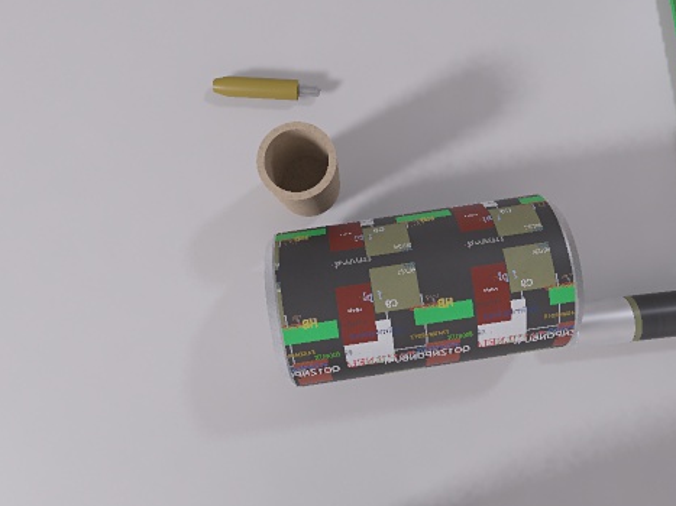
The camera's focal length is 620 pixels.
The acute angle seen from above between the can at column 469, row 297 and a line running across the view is 8°.
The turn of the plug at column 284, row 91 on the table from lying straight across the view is 3°.
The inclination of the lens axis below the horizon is 85°.
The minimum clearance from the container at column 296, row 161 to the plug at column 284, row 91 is 2.7 cm.
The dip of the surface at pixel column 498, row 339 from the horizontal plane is 48°.
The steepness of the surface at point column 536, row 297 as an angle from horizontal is 17°.
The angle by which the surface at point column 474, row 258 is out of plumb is 75°.
